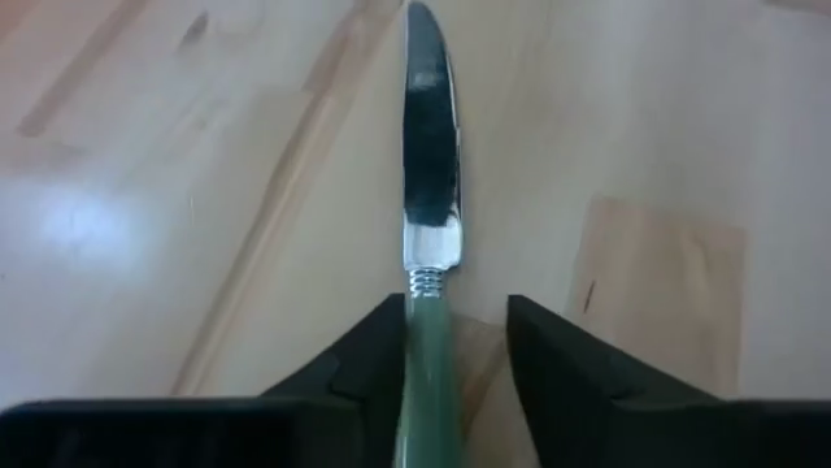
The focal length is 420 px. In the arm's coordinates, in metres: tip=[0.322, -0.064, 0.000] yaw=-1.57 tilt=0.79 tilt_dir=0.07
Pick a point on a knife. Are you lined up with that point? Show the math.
Knife: pixel (431, 247)
Going straight down, the gripper lands at: (457, 320)
Offset right in the picture ≈ -0.007 m
Offset up in the picture ≈ 0.019 m
Picture right, in the arm's axes = (cos(yaw), sin(yaw)) = (cos(-1.57), sin(-1.57)) = (0.001, -1.000)
Picture up, in the arm's axes = (-sin(yaw), cos(yaw)) = (1.000, 0.001)
Move = offset right · picture right + offset up · picture up = -0.007 · (0.001, -1.000) + 0.019 · (1.000, 0.001) = (0.019, 0.007) m
New position = tip + move = (0.322, -0.064) + (0.019, 0.007) = (0.341, -0.057) m
Distance to move = √(0.019² + 0.007²) = 0.02025 m
Lined up (within 0.02 m)? 0.02025 ≥ 0.02, so no
